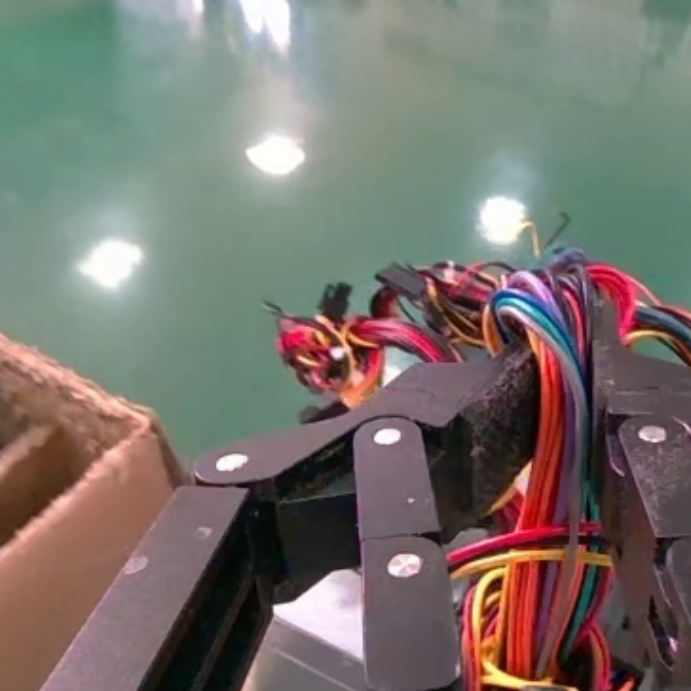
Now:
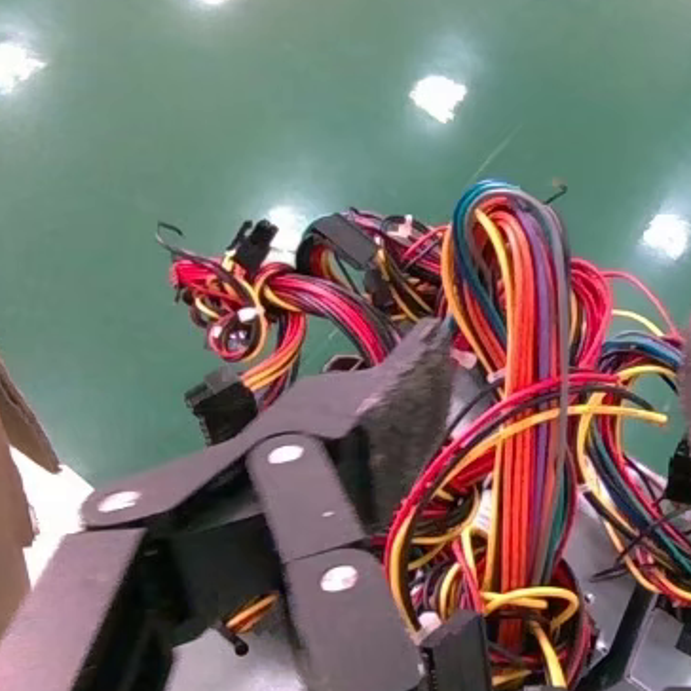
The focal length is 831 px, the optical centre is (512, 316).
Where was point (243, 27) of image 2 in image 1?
[314, 182]
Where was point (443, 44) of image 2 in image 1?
[495, 165]
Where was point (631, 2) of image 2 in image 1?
[666, 96]
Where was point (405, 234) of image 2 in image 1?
[449, 275]
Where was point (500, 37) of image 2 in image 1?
[548, 149]
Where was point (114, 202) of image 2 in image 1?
[223, 355]
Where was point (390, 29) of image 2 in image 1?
[446, 161]
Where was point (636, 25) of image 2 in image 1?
[675, 115]
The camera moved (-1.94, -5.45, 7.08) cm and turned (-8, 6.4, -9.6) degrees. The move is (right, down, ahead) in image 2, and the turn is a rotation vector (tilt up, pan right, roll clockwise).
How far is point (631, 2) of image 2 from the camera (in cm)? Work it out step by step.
In image 1: (666, 96)
Lens distortion: small
With the camera's turn undone = (666, 96) rotated by (8, -6.4, 9.6) degrees = (622, -6)
Disparity in x = 622 - 631 = -9 px, too small to triangulate
Estimated depth ≈ 283.2 cm
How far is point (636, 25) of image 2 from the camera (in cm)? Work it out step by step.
In image 1: (675, 115)
Lens distortion: small
With the camera's turn undone = (675, 115) rotated by (8, -6.4, 9.6) degrees = (627, 16)
Disparity in x = 627 - 636 = -9 px, too small to triangulate
Estimated depth ≈ 273.6 cm
